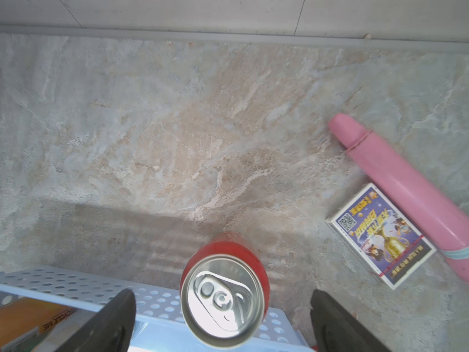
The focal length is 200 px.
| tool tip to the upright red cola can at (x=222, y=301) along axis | 21 millimetres |
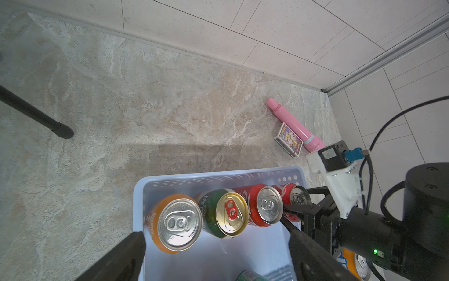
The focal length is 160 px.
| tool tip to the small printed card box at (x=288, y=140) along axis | 344 millimetres |
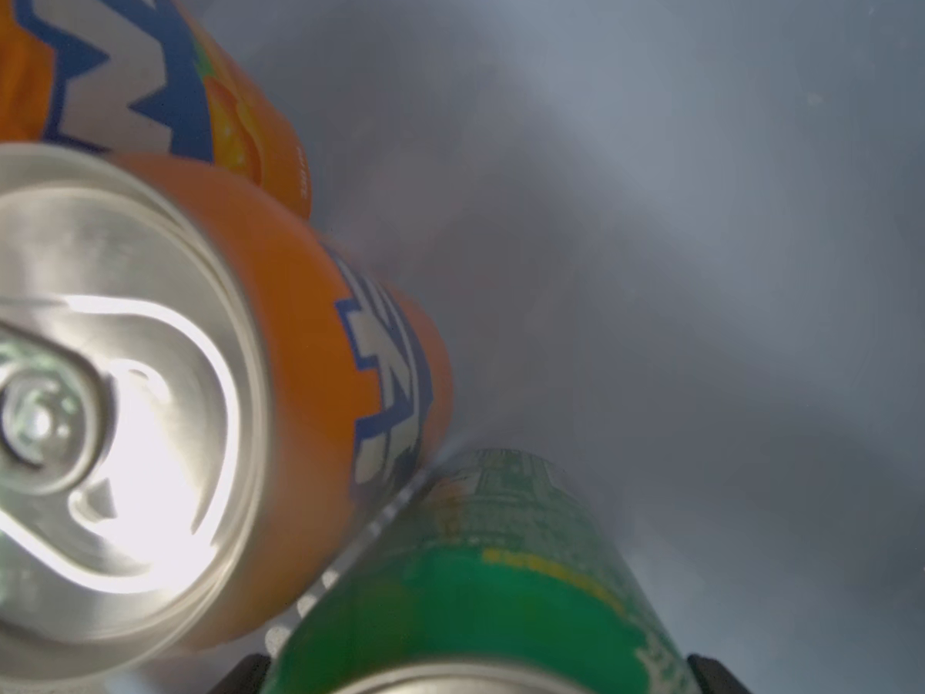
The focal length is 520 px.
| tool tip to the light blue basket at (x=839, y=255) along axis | 91 millimetres |
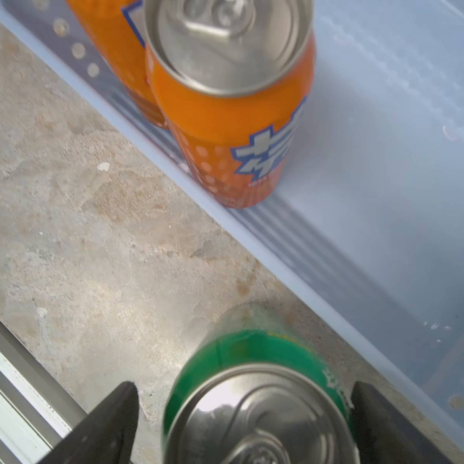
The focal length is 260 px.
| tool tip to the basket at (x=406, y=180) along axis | 131 millimetres |
